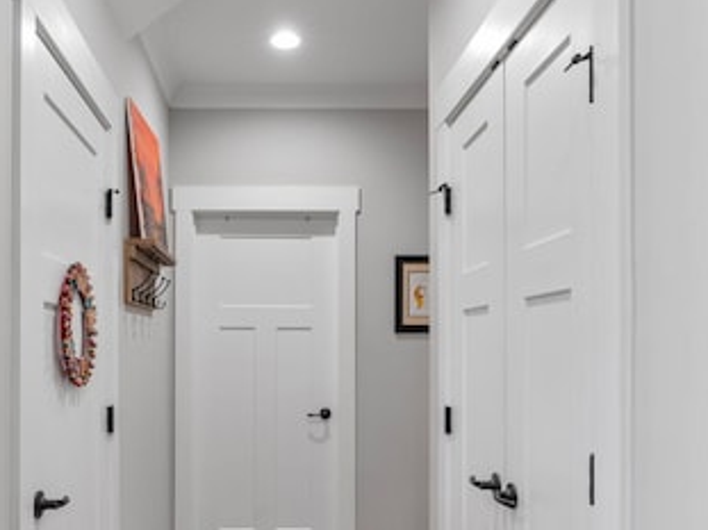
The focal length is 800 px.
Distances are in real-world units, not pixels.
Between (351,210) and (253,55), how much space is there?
98 centimetres

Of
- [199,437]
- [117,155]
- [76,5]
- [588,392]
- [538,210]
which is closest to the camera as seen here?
[588,392]

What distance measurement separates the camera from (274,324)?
4.41 m

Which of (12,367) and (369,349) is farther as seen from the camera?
(369,349)

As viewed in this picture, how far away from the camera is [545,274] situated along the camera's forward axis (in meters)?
1.80

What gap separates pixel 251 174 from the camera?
4399 mm

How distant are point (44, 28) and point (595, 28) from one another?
120cm

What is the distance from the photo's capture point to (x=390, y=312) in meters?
4.45

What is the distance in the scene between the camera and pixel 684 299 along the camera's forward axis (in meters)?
1.18

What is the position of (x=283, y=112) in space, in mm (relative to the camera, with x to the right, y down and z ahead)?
(-396, -829, 4447)

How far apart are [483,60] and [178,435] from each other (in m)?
2.74

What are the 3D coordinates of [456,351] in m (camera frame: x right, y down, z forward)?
(0.33, 0.28, 2.61)

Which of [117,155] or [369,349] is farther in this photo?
[369,349]

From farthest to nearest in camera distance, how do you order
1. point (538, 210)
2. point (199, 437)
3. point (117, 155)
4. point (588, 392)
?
point (199, 437)
point (117, 155)
point (538, 210)
point (588, 392)

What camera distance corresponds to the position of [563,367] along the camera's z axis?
168 cm

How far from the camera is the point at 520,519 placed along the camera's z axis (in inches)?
75.6

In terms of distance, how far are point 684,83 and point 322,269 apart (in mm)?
3336

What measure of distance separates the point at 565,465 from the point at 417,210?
2.94 m

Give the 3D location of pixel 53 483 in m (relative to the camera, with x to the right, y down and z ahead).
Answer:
(-0.76, 0.55, 1.92)

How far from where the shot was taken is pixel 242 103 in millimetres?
4393

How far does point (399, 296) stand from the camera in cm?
443

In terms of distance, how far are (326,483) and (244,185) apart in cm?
171

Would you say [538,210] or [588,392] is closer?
[588,392]
